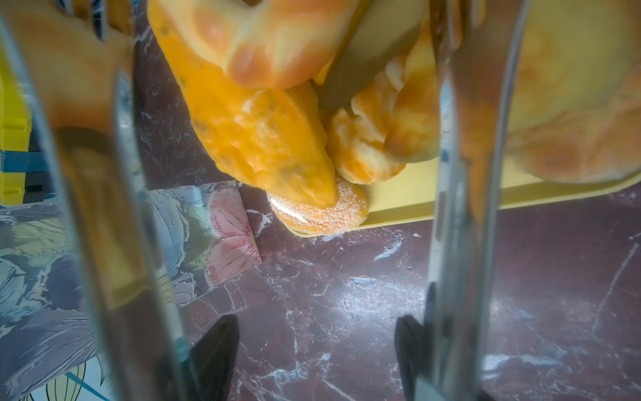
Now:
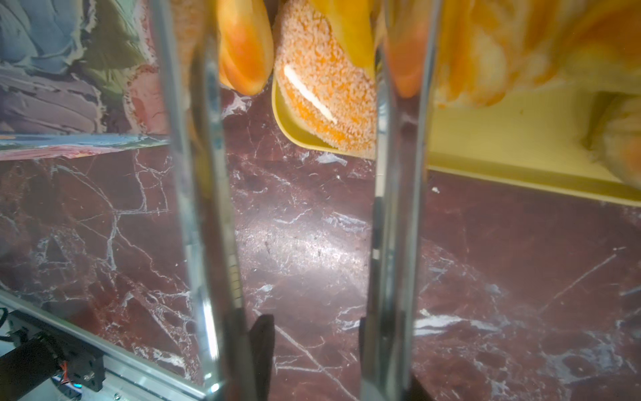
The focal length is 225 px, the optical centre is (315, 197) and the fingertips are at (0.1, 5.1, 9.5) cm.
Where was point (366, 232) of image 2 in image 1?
[380, 286]
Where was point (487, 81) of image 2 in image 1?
[377, 166]
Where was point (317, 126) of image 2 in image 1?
[298, 228]
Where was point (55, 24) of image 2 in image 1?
[173, 248]
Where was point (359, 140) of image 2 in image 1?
[328, 226]
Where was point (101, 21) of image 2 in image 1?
[191, 231]
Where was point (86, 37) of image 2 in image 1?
[186, 245]
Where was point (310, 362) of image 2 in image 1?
out of view
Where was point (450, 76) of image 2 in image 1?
[354, 173]
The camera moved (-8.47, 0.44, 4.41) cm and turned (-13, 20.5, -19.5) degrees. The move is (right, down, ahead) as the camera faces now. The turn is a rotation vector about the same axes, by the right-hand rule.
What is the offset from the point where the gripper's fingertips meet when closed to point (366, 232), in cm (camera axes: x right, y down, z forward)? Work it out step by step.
In image 1: (380, 286)
Lens distortion: small
Without the rotation = (380, 286) rotated by (13, -20.5, 19.5) degrees = (275, 232)
Disparity in x = 275 - 366 = -91 px
Pixels from centre = 275 - 315 = -40 px
Depth = (focal length * move right - pixels from centre * move ahead) / disparity = (225 * (-8.47) - (-40) * 4.41) / (-91) = (-1905.75 - (-176.4)) / (-91) = -1729.35 / (-91) = 19.0 cm
Right of the camera ≈ 4.4 cm
Down from the camera ≈ 2.7 cm
From the fingertips = (right, down, depth) - fingertips = (4.4, 2.7, 19.0) - (0.1, 5.1, 9.5) = (4.3, -2.4, 9.5) cm
Would closing now pinch that exact spot? no
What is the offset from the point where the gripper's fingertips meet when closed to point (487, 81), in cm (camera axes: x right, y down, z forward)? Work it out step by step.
In image 1: (377, 166)
Lens distortion: small
Without the rotation = (377, 166) rotated by (13, -20.5, 19.5) degrees = (313, 124)
Disparity in x = 313 - 487 = -174 px
Pixels from centre = 313 - 315 = -2 px
Depth = (focal length * move right - pixels from centre * move ahead) / disparity = (225 * (-8.47) - (-2) * 4.41) / (-174) = (-1905.75 - (-8.82)) / (-174) = -1896.93 / (-174) = 10.9 cm
Right of the camera ≈ 8.4 cm
Down from the camera ≈ -5.2 cm
From the fingertips = (right, down, depth) - fingertips = (8.4, -5.2, 10.9) - (0.1, 5.1, 9.5) = (8.3, -10.3, 1.4) cm
Would closing now pinch that exact spot? no
